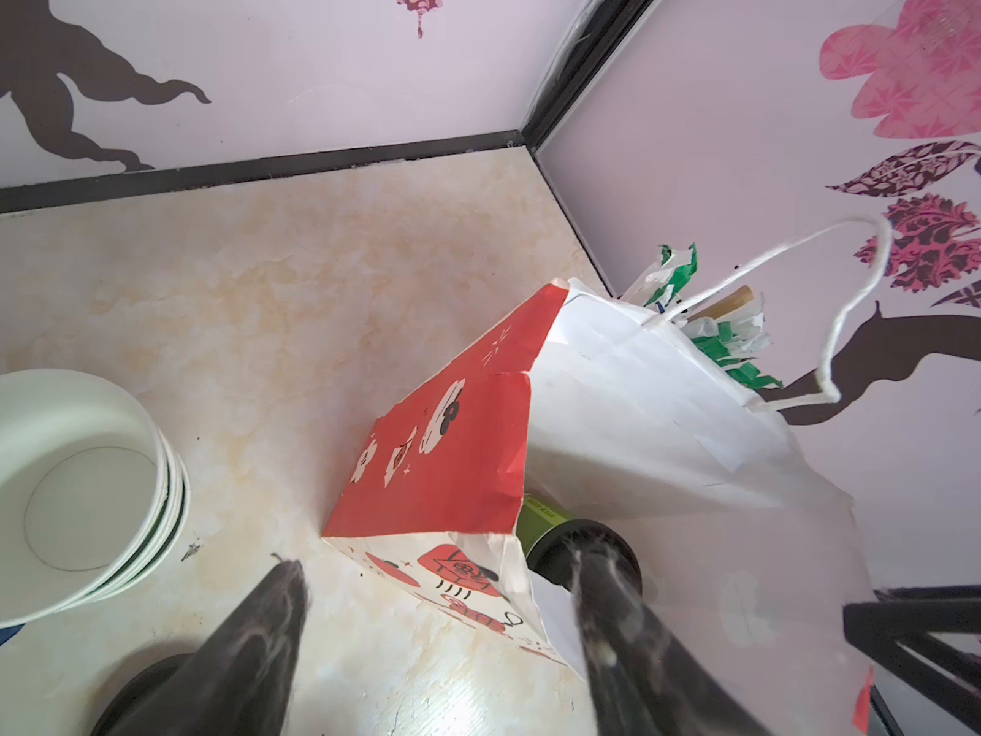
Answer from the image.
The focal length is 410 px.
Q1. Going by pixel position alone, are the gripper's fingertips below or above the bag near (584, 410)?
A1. below

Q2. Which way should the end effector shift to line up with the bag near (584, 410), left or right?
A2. right

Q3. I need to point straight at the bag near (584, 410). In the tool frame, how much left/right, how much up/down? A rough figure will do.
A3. right: 0.10 m, down: 0.06 m

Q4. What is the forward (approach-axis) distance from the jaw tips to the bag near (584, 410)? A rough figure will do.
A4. 0.15 m

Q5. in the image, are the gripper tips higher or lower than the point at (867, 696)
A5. higher

